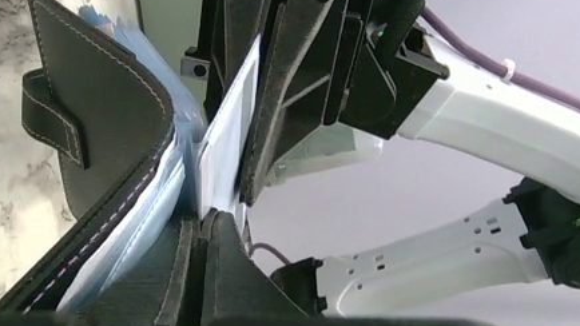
- If the card holder at pixel <95, 111> were nudged away from the picture's centre line, which way would it travel, left or right?
- Left
- Scanning sideways across the image, starting from which edge, left or right, would the card holder at pixel <95, 111> turn up sooner?
- Left
